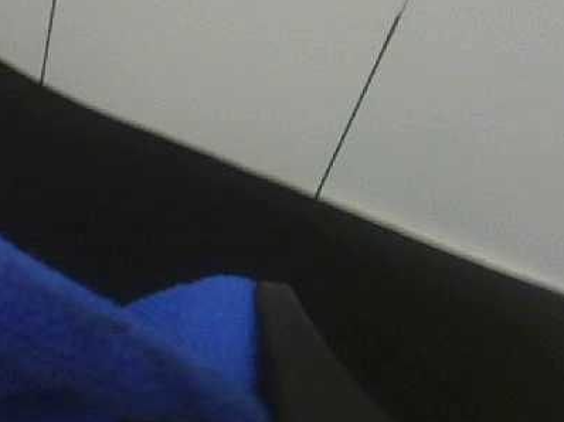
the spot at x=343, y=302 range from camera ... 806 millimeters.
viewer distance to the spot at x=264, y=378 ... 95 millimeters.
the spot at x=525, y=310 range from camera ... 913 millimeters.
range to the spot at x=397, y=302 ... 838 millimeters.
measured depth of the spot at x=216, y=118 ... 921 millimeters.
larger camera distance the spot at x=352, y=204 or the spot at x=345, y=349 ... The spot at x=352, y=204.
distance between the spot at x=345, y=349 and the spot at x=397, y=302 ... 118 millimeters.
